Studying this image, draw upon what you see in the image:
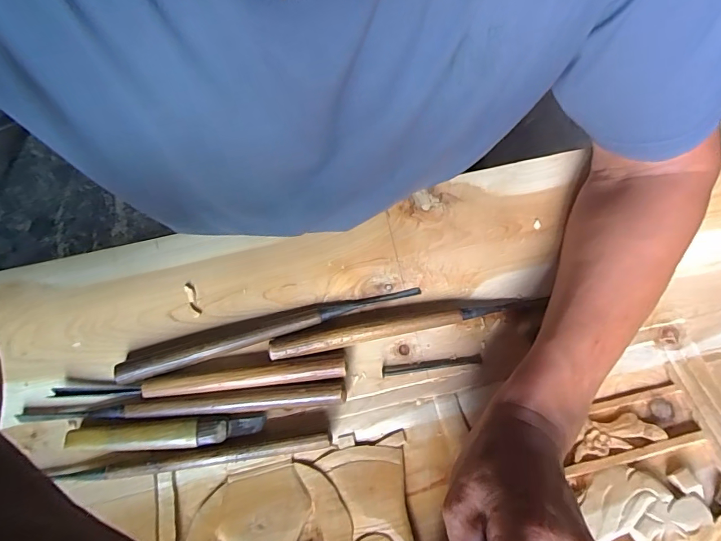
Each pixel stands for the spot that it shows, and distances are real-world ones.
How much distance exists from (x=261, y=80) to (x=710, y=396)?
393 millimetres

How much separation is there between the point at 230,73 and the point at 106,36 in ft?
0.183

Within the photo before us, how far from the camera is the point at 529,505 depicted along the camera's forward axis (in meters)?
0.228

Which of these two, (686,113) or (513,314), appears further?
(513,314)

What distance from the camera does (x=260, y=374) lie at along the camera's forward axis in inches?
13.64

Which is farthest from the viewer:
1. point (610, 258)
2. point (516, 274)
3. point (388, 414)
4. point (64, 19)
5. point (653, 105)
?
point (516, 274)

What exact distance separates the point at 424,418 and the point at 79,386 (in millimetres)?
274

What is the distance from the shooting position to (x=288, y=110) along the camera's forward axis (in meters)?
0.252

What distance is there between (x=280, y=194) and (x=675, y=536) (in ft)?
1.162

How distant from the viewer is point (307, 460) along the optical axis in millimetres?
336

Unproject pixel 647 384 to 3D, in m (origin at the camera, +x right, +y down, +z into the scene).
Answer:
(0.230, 0.091, 0.353)

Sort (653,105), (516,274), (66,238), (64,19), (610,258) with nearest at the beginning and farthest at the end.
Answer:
(64,19), (653,105), (610,258), (516,274), (66,238)

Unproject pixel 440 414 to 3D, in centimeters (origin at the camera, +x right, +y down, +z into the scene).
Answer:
(6.3, 11.3, 34.8)

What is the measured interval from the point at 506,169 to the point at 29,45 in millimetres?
346

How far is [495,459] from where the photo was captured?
0.259 m

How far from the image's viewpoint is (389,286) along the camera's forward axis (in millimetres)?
380

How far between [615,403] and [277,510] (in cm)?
27.0

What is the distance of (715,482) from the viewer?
313 mm

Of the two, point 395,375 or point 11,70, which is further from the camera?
point 395,375

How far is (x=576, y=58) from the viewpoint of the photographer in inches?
10.38

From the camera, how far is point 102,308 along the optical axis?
36.8 cm

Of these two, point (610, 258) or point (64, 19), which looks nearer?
point (64, 19)

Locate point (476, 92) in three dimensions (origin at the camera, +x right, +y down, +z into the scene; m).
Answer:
(0.068, -0.104, 0.259)
